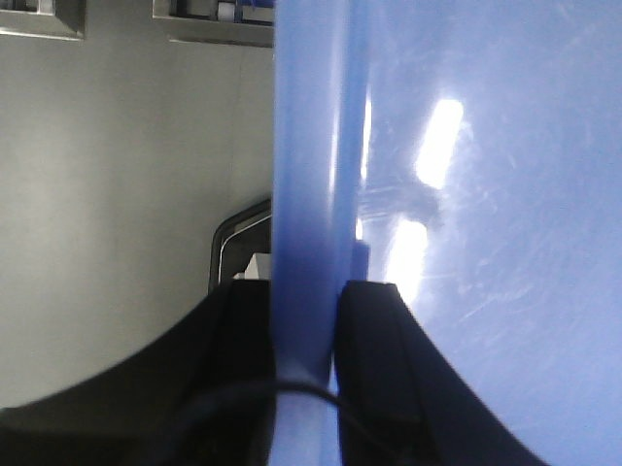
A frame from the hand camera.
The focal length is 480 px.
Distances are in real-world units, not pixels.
distance point 555,36 to point 501,285	3 in
distance point 179,417 to point 129,283	38 in
distance point 185,377 to point 466,49	5 in
depth of point 185,377	3 in
point 129,283 camera distance	38 in
